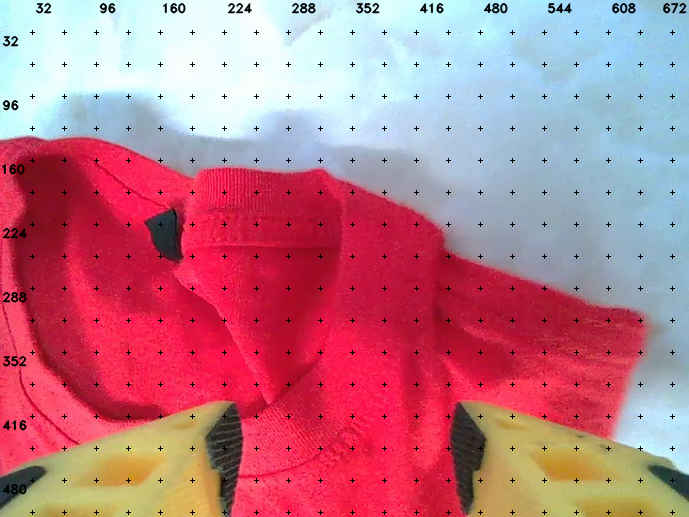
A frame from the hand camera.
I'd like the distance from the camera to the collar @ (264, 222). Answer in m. 0.125 m.
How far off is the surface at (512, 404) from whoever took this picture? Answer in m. 0.111 m.
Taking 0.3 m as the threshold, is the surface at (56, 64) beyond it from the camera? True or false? False.
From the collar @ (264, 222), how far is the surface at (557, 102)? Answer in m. 0.088 m.
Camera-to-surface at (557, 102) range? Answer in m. 0.114 m.
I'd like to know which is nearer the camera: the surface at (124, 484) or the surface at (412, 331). The surface at (124, 484).
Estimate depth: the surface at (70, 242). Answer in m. 0.162 m.
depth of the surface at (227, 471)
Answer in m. 0.090 m.
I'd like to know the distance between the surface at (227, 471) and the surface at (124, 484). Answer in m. 0.028 m.
